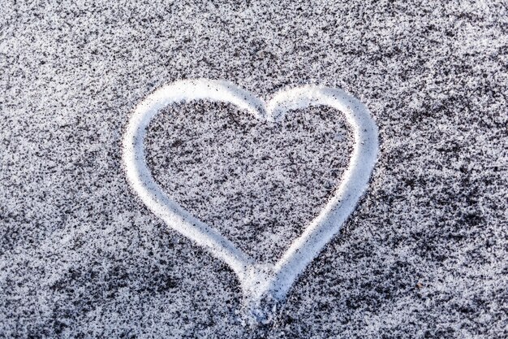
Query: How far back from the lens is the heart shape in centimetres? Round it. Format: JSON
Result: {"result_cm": 65}
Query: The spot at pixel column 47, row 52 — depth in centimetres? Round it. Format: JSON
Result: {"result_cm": 66}
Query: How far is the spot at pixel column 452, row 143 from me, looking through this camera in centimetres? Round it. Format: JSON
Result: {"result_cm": 64}
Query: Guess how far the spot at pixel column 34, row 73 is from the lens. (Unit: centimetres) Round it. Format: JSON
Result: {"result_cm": 66}
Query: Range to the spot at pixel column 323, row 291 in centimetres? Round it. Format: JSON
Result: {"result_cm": 64}
